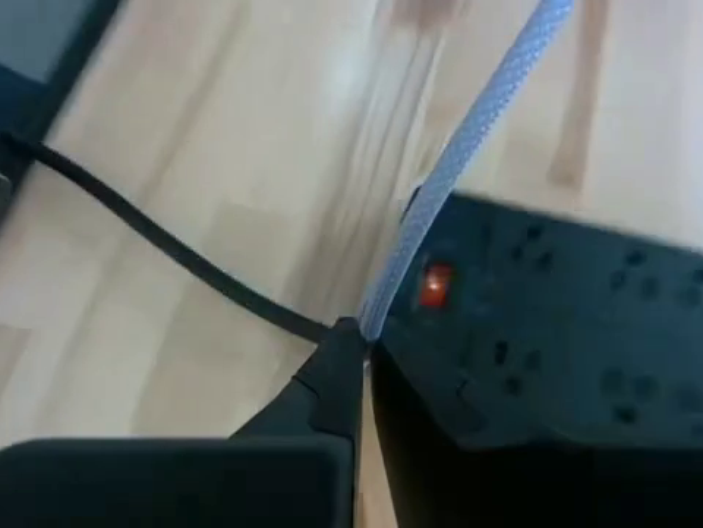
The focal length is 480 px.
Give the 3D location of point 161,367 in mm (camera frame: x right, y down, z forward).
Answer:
(-93, 51, 231)

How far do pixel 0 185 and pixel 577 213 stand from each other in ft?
1.005

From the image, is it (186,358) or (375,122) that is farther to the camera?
(375,122)

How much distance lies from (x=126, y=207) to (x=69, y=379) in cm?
9.2

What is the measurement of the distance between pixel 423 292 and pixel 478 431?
15.7 centimetres

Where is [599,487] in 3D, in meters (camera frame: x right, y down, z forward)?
(0.019, 0.017, 0.036)

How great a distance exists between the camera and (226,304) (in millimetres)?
241

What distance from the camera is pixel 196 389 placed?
22.8cm

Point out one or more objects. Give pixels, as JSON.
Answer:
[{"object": "white cable", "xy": [387, 295]}]

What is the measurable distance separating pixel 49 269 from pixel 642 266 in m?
0.295

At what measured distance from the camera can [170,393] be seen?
0.228m

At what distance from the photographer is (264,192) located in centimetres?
26.1

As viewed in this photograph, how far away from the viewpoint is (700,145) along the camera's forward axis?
27.3 centimetres

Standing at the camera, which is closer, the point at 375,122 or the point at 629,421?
the point at 629,421

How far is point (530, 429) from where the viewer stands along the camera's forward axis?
0.202 feet

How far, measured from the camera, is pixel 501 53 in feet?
0.955

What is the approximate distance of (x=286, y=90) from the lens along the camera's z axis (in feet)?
0.925

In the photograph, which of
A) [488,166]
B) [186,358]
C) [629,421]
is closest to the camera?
[629,421]
